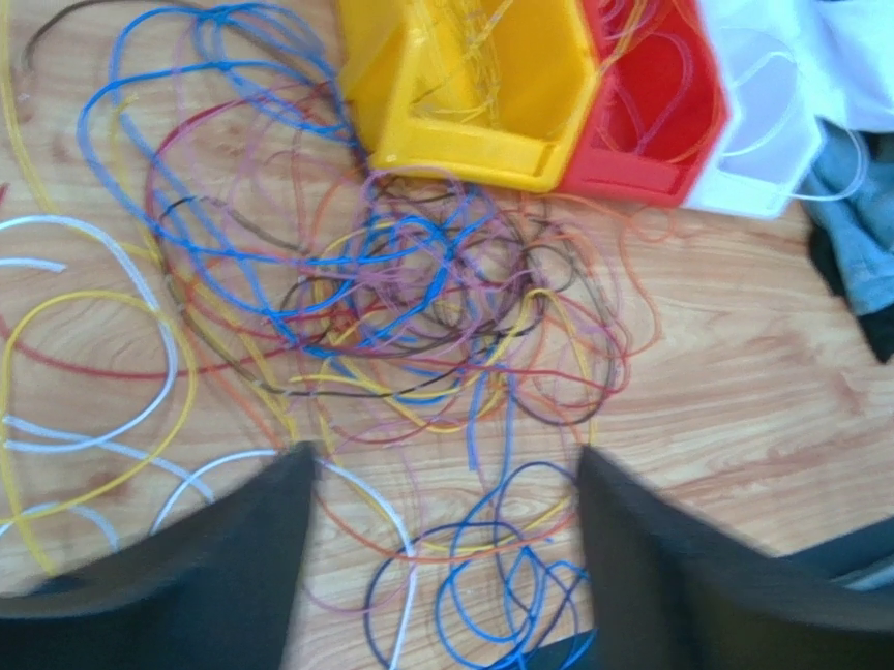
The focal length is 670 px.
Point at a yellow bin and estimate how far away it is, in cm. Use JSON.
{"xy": [468, 79], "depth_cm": 41.8}
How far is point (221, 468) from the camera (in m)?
0.291
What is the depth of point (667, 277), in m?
0.489
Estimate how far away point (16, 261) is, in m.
0.263
